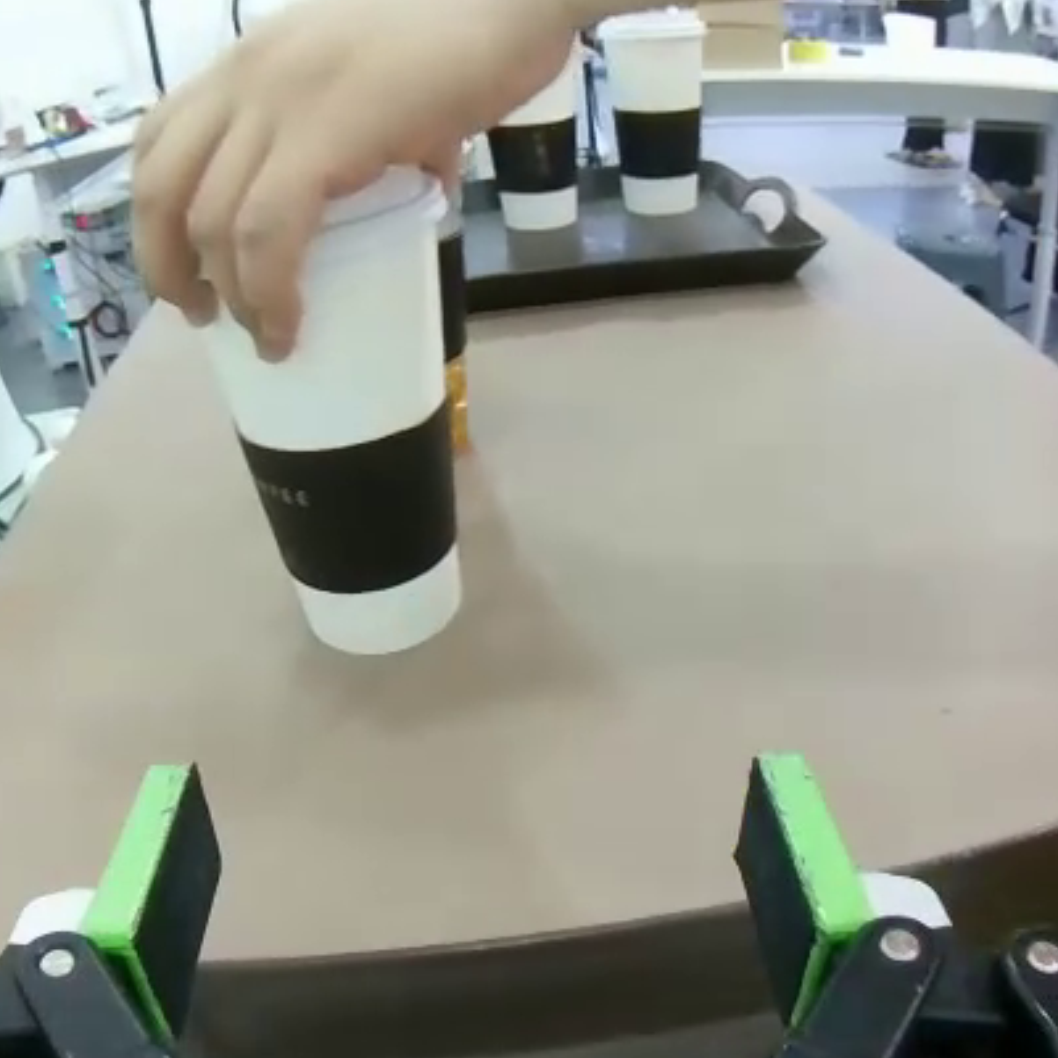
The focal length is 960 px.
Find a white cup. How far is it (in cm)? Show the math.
Location: (344, 431)
Opposite edges: (232, 419), (448, 408)
Span in the image = sqrt((448 - 232)^2 + (419 - 408)^2) = 216 px
Real span: about 7.1 cm
Distance from the camera = focal length * real span / span in the image = 960 * 7.1 / 216 = 31.6 cm
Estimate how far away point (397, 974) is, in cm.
20.5
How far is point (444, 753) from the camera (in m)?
0.304
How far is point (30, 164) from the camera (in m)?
2.048
